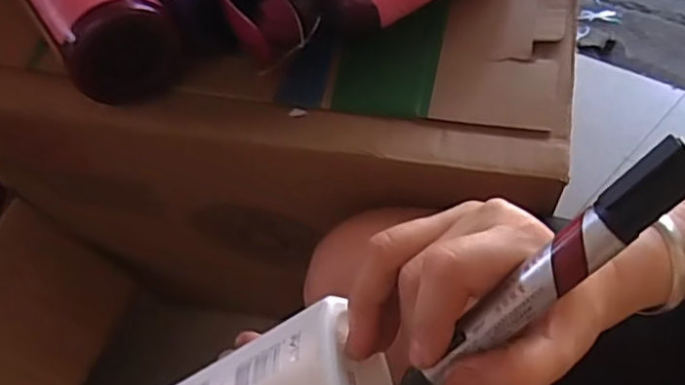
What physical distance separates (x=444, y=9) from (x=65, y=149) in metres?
0.310

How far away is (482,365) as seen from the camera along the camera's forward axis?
0.225 m

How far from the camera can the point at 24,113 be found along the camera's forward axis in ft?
1.615

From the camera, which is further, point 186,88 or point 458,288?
point 186,88

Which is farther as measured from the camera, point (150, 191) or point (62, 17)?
point (150, 191)

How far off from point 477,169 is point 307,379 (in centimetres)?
22.7

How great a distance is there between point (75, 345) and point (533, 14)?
22.55 inches

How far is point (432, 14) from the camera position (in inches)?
19.61

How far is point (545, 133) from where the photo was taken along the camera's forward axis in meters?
0.436

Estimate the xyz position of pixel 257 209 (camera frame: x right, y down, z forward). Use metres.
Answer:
(-0.070, 0.017, 0.562)

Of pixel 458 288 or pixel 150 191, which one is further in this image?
pixel 150 191

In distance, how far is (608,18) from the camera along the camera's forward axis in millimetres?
1092

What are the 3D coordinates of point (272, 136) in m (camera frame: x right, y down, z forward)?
(-0.045, -0.037, 0.462)

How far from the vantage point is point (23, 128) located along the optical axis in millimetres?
511

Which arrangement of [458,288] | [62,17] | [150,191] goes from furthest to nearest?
1. [150,191]
2. [62,17]
3. [458,288]

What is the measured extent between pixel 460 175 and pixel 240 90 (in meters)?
0.172

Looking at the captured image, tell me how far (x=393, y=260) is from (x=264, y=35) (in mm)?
255

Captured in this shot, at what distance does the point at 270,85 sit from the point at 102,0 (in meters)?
0.114

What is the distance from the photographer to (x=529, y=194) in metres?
0.444

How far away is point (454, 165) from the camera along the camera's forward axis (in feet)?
1.436

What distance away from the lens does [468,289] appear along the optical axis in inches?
8.76

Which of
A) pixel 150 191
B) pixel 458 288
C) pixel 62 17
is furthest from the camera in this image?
pixel 150 191

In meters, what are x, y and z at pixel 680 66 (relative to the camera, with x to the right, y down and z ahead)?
(0.564, -0.208, 1.028)
